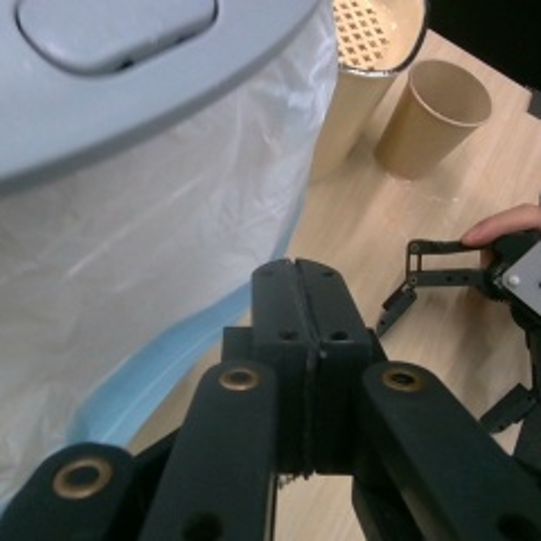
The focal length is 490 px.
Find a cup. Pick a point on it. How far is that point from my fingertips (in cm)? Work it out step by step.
Where the fingertips would meet: pixel (287, 303), depth ≈ 11.4 cm
Cup: pixel (413, 129), depth ≈ 39.1 cm
Ahead = object depth - fingertip depth = 39.1 - 11.4 = 27.7 cm
Right of the fingertips ≈ 12.5 cm
Down from the fingertips ≈ -12.1 cm
Straight-line distance = √(ahead² + right² + down²) = √(27.7² + 12.5² + (-12.1)²) = 32.7 cm
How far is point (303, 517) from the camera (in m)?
0.29
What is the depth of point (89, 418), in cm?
14.3
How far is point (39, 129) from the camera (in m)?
0.08
